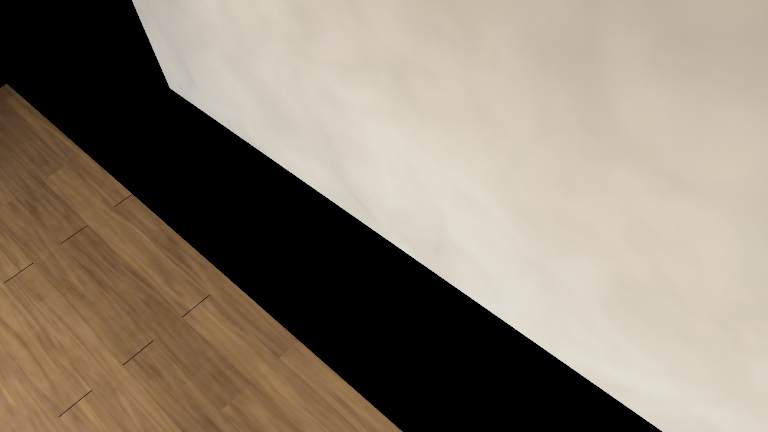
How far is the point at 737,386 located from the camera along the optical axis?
1852 mm

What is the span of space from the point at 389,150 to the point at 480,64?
2.264 feet

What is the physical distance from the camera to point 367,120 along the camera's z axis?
7.877 feet

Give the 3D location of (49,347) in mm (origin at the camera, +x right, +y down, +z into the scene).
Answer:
(-1328, 522, 2738)

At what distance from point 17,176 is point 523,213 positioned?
2608 mm

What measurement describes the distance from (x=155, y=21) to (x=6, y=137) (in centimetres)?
108.4

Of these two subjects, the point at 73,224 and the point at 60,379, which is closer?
the point at 60,379

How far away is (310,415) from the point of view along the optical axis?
2438mm

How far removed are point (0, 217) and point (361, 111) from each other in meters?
1.953

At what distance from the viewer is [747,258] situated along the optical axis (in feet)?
5.081

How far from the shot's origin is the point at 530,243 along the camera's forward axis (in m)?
2.144

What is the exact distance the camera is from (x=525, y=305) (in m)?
2.409

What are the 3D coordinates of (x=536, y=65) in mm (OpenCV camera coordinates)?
(365, -360, 1649)

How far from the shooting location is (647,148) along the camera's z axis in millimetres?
1560

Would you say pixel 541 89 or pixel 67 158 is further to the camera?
pixel 67 158

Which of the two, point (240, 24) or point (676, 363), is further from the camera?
point (240, 24)

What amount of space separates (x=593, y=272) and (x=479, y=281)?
1.989ft

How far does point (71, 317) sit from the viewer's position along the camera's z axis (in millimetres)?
2821

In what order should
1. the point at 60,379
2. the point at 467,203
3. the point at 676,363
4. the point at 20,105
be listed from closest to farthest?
1. the point at 676,363
2. the point at 467,203
3. the point at 60,379
4. the point at 20,105

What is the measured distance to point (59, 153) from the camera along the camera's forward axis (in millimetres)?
3488

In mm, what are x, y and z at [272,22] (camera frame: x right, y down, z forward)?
(-397, -689, 2455)

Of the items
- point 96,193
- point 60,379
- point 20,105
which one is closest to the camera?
point 60,379

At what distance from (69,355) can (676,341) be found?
2.201m
